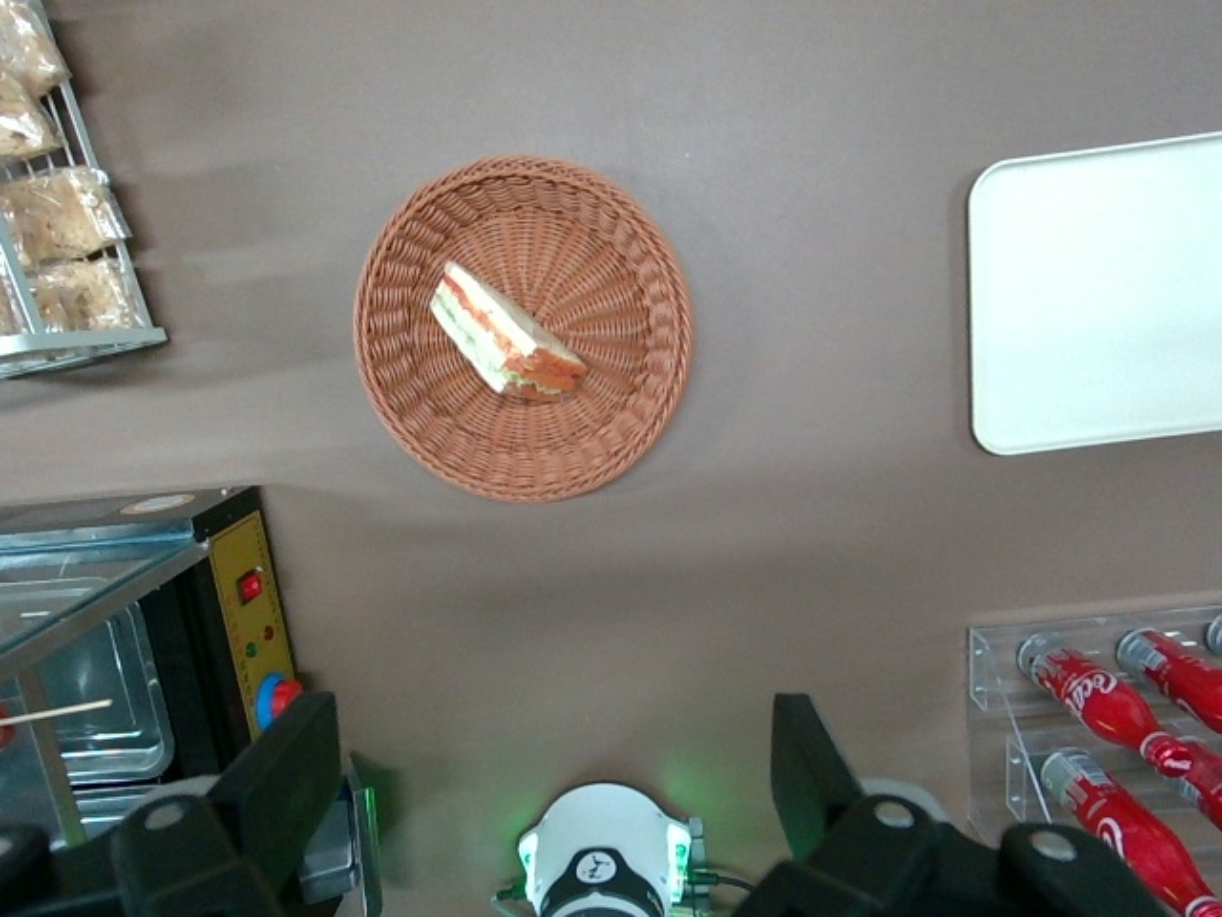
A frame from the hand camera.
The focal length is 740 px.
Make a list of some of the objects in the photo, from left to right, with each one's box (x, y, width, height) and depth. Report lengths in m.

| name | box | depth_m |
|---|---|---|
| packaged bread | [0, 166, 130, 100] | 0.620 |
| gray metal rack | [0, 82, 168, 296] | 0.541 |
| packaged bread | [0, 283, 25, 53] | 0.568 |
| black toaster oven | [0, 487, 302, 357] | 0.617 |
| packaged bread | [31, 258, 112, 73] | 0.633 |
| metal baking tray | [40, 604, 134, 181] | 0.640 |
| brown wicker basket | [355, 157, 336, 345] | 0.657 |
| sandwich | [430, 262, 156, 139] | 0.636 |
| white rectangular tray | [968, 132, 254, 323] | 0.668 |
| red soda bottle | [1018, 634, 172, 144] | 0.653 |
| red soda bottle | [1041, 749, 181, 168] | 0.666 |
| red soda bottle | [1115, 629, 107, 103] | 0.666 |

